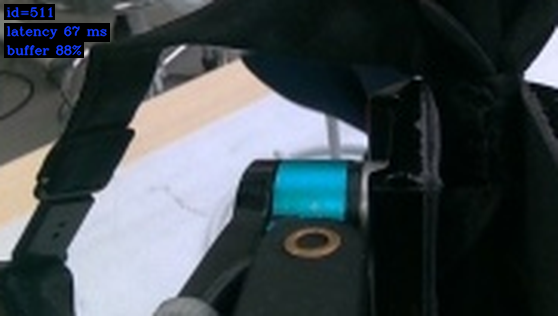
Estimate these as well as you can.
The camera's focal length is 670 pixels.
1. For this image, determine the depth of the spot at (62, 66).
158 cm.
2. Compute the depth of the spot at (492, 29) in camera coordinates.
10 cm.
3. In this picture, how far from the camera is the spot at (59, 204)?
13 cm.
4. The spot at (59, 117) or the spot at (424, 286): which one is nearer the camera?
The spot at (424, 286).
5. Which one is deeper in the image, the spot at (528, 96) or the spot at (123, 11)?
The spot at (123, 11).
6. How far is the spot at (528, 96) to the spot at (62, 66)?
158 cm.
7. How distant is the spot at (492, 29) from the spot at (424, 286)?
4 cm.
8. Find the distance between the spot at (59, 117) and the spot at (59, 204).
151 cm.
